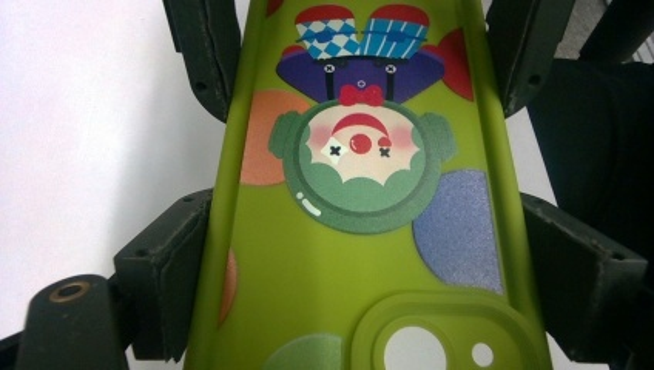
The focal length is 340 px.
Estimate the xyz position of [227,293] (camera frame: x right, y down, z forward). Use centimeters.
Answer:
(-2.1, 2.3, 7.1)

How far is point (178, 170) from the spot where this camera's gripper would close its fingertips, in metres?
0.133

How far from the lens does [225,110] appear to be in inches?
3.46

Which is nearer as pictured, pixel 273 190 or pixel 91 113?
pixel 273 190

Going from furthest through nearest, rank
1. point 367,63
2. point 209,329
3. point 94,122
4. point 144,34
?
1. point 144,34
2. point 94,122
3. point 367,63
4. point 209,329

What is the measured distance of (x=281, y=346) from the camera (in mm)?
65

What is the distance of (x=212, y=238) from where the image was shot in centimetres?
7.5

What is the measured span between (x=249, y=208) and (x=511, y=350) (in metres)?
0.061

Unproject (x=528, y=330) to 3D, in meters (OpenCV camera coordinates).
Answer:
(0.038, 0.028, 0.063)

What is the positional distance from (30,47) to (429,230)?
11.76 inches

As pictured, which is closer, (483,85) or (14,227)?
(483,85)

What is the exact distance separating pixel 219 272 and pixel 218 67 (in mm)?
53

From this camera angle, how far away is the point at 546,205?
0.248 ft

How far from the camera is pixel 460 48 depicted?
0.090m

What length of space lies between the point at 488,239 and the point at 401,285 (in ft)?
0.070

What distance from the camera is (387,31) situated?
0.095 metres

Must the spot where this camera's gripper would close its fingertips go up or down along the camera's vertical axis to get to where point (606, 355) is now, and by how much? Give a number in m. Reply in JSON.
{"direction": "down", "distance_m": 0.023}

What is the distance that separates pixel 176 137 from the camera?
20.9 cm

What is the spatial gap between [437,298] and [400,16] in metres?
0.077

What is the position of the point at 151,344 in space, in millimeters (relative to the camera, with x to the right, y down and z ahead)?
(-32, 29, 61)

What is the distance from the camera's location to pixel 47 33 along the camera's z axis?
236 mm

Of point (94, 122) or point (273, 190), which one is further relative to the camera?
point (94, 122)

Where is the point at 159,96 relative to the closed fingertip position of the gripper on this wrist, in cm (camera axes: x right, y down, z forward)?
(-12.0, -6.6, 10.6)

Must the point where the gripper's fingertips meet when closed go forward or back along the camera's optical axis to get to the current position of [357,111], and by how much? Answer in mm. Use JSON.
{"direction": "back", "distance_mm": 28}

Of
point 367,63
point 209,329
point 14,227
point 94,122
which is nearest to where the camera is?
point 209,329

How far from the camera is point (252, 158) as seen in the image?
0.082 metres
